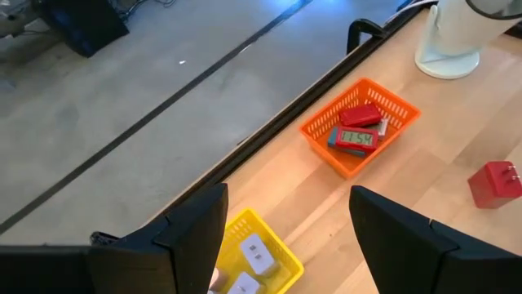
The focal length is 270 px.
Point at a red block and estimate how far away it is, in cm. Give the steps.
Position in the image: (497, 181)
Opposite edges: (484, 164), (503, 204)
Size in the image = sqrt((503 - 484)^2 + (204 - 164)^2) = 44 px
Real size ≈ 5.3 cm
Distance = focal length * real size / size in the image = 270 * 5.3 / 44 = 32.5 cm
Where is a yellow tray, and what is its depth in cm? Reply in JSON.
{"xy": [254, 255], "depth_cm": 33.3}
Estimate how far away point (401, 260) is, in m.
0.07
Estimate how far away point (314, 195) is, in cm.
41.7
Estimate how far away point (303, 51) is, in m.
1.86
